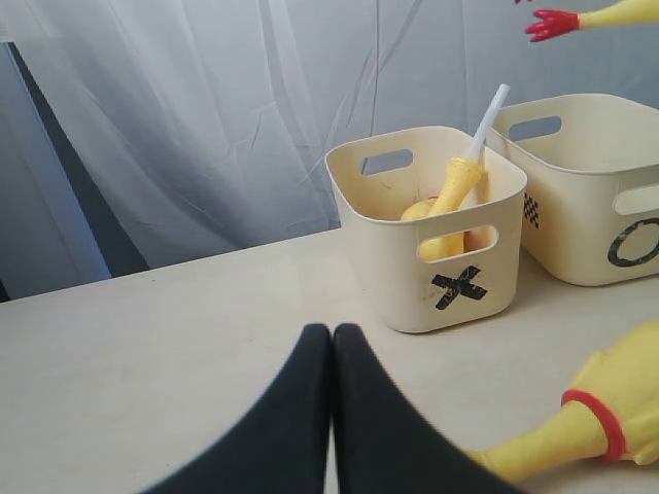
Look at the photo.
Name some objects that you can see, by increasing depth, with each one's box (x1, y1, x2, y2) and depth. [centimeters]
- yellow toy with white handle: [467, 320, 659, 483]; 36.0 cm
- beige plastic basket: [325, 127, 526, 332]; 50.7 cm
- yellow toy with white handle: [401, 84, 510, 261]; 57.3 cm
- beige plastic basket: [487, 94, 659, 286]; 72.5 cm

